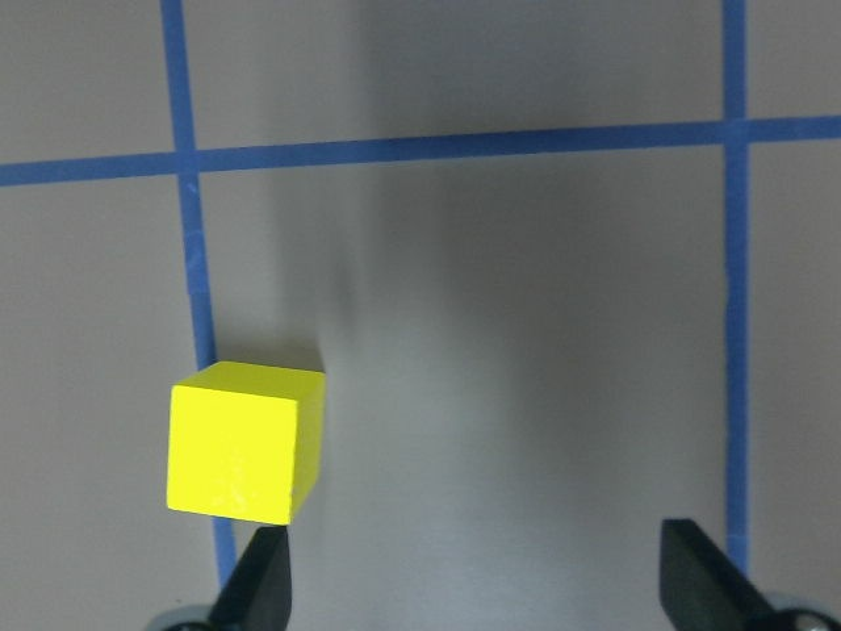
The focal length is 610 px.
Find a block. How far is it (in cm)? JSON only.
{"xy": [243, 420], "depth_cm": 23.6}
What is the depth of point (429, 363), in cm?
27.7
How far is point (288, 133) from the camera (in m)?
0.27
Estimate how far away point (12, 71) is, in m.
0.27
